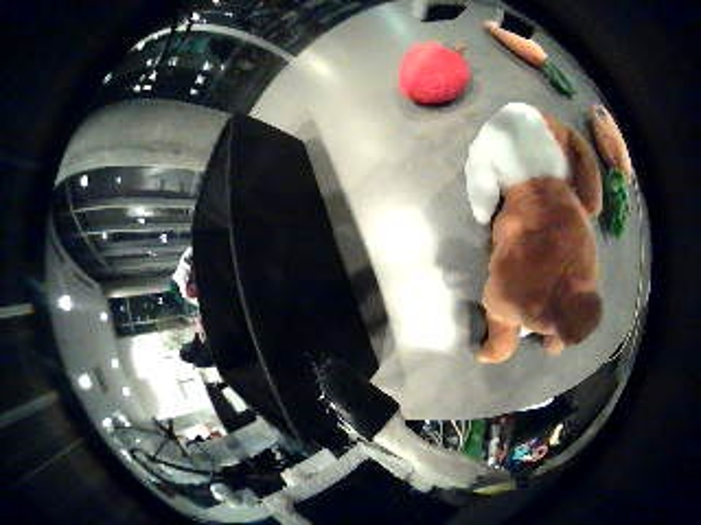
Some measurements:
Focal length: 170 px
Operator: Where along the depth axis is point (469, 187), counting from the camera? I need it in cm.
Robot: About 8.6 cm
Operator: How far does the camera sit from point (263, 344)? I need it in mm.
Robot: About 99 mm
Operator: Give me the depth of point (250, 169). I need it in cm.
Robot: About 14.0 cm
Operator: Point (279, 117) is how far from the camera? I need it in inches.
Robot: About 12.5 in
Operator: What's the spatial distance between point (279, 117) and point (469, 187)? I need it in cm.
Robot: About 47.0 cm
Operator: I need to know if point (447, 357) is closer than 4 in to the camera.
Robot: No
